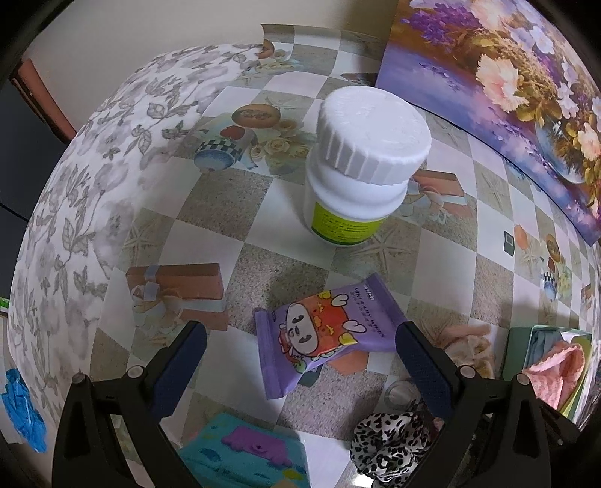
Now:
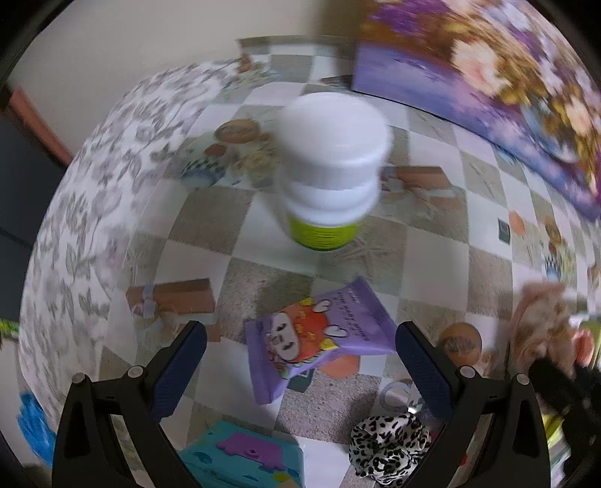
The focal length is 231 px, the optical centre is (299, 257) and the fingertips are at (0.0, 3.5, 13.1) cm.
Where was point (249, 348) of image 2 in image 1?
[259, 339]
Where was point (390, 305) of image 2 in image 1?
[402, 304]
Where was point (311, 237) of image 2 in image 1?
[336, 229]
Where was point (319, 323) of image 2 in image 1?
[338, 317]
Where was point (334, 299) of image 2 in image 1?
[351, 294]
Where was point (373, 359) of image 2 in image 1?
[381, 356]
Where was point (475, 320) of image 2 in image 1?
[477, 325]
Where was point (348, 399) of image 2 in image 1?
[354, 396]
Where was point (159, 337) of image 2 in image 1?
[159, 323]
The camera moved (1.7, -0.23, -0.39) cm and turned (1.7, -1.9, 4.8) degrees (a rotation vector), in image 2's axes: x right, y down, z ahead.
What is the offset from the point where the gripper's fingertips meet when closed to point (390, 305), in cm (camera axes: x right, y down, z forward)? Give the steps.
Match in image 1: (402, 304)
Lens distortion: too large to triangulate
Estimated depth ~ 16.0 cm
Right of the camera ~ 6.7 cm
Down from the camera ~ 3.5 cm
Offset = (right, down, depth) - fingertips = (6.7, 3.5, 16.0) - (0.0, 3.5, 13.1) = (6.7, 0.0, 2.9) cm
Would closing now pinch that exact spot? no
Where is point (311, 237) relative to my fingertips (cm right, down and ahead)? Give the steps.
Match in image 1: (336, 229)
Lens distortion: small
Without the rotation = (336, 229) rotated by (-1.7, 1.9, -4.8) degrees = (342, 232)
Disparity in x = 342 - 311 = 31 px
Pixels from centre = 342 - 299 = 43 px
Depth = (focal length * move right - pixels from centre * move ahead) / disparity = (231 * 1.7 - 43 * (-0.39)) / 31 = (392.7 - (-16.77)) / 31 = 409.47 / 31 = 13.2 cm
Right of the camera = (x - centre x) * depth / focal length = (311 - 299) * 13.2 / 231 = 0.7 cm
Down from the camera = (y - centre y) * depth / focal length = (237 - 257) * 13.2 / 231 = -1.1 cm
Offset = (right, down, depth) - fingertips = (0.7, -1.1, 13.2) - (0.0, 3.5, 13.1) = (0.7, -4.6, 0.1) cm
Would closing now pinch that exact spot? no
